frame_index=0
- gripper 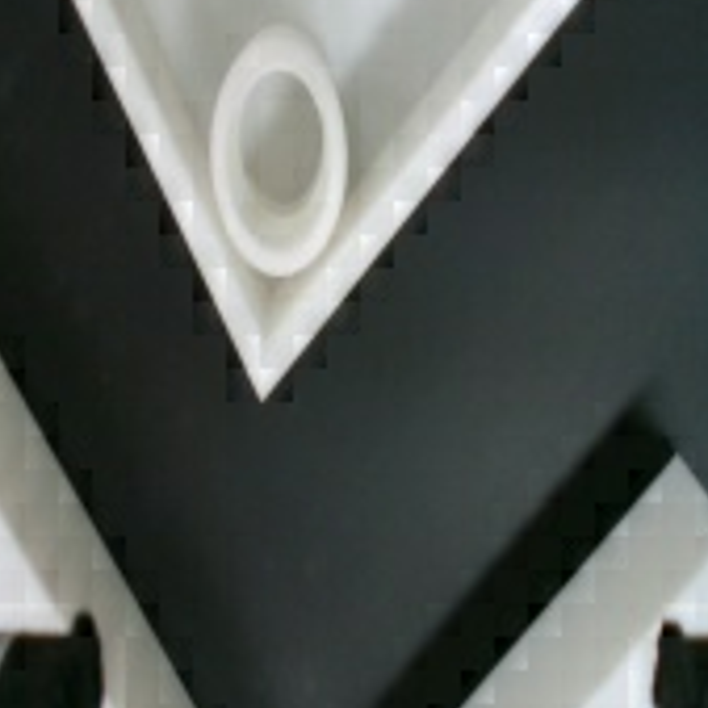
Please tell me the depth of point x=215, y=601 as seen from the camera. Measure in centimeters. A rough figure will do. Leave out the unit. 21
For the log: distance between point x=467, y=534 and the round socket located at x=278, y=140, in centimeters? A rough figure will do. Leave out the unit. 9
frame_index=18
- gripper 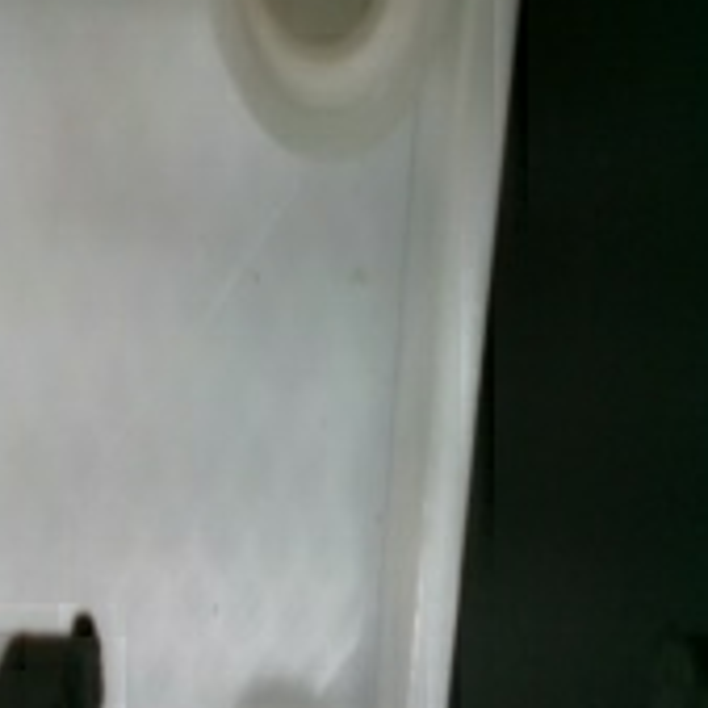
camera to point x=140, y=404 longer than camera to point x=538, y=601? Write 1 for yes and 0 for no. 0
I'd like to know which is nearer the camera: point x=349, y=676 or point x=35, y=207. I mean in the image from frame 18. point x=35, y=207
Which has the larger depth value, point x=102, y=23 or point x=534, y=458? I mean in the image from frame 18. point x=534, y=458
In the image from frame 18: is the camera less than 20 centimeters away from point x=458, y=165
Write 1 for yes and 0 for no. 1
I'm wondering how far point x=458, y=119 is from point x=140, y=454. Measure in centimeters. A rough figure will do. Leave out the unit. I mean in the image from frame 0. 11
